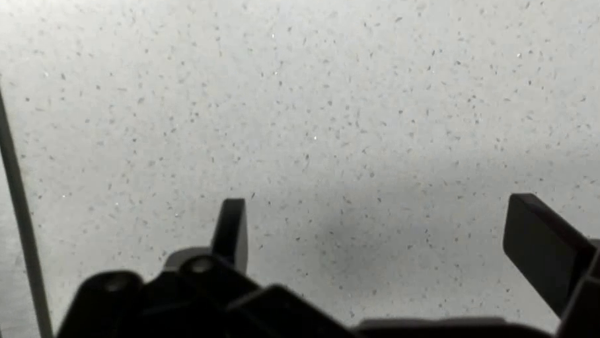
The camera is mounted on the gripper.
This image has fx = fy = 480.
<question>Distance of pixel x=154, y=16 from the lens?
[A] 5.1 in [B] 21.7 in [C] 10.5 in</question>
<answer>[C] 10.5 in</answer>
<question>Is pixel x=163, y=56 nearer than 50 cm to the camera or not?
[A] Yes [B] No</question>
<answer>[A] Yes</answer>
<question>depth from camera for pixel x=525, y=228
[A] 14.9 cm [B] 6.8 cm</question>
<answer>[A] 14.9 cm</answer>
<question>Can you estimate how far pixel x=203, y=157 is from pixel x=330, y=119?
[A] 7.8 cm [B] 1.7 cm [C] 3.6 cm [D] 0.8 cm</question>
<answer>[A] 7.8 cm</answer>
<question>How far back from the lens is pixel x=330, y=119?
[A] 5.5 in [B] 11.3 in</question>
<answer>[B] 11.3 in</answer>
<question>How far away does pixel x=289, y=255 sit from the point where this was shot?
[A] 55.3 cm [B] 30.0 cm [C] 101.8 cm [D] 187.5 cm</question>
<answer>[B] 30.0 cm</answer>
